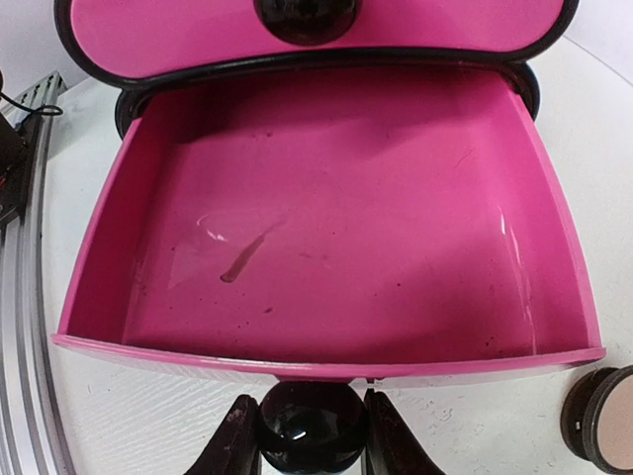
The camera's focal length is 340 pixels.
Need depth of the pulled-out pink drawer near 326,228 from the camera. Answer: The depth is 5.3 in.
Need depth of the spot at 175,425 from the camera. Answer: The depth is 6.4 in.
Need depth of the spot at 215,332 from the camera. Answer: The depth is 4.7 in.
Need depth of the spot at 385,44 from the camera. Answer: The depth is 4.0 in.
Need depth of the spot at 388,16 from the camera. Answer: The depth is 3.7 in.
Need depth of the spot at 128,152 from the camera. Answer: The depth is 5.1 in.
